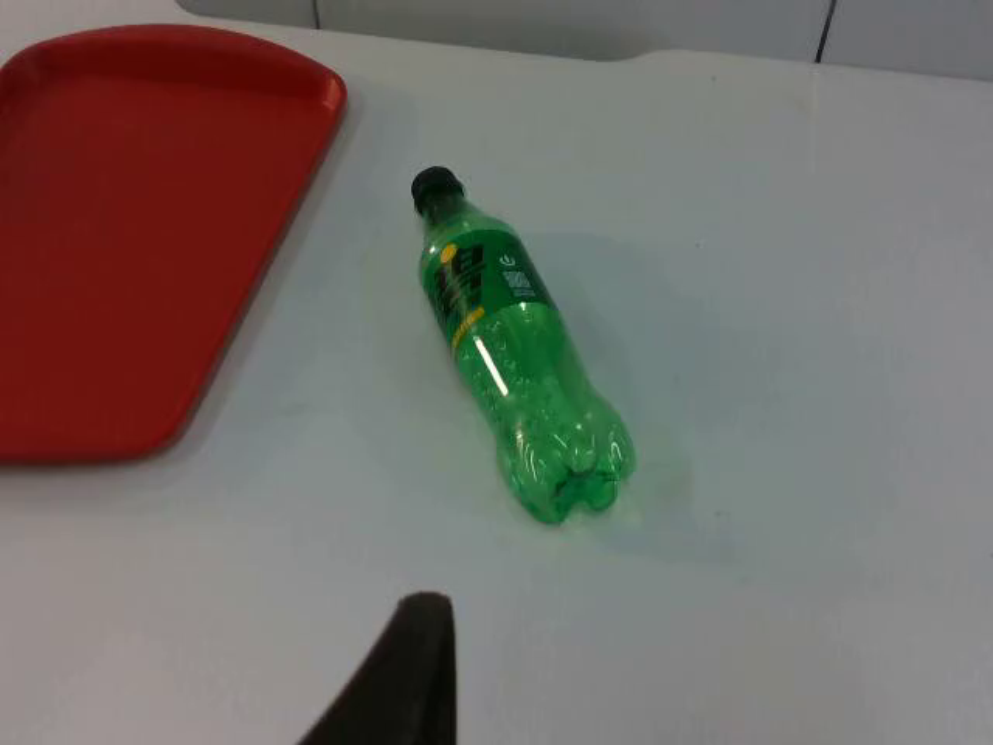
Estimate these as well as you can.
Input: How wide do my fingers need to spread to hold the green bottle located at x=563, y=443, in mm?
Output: 58 millimetres or so.
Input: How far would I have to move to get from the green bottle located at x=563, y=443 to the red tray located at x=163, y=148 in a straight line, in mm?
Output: Close to 385 millimetres.
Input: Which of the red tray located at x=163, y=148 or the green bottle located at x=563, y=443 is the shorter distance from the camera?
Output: The green bottle is closer to the camera.
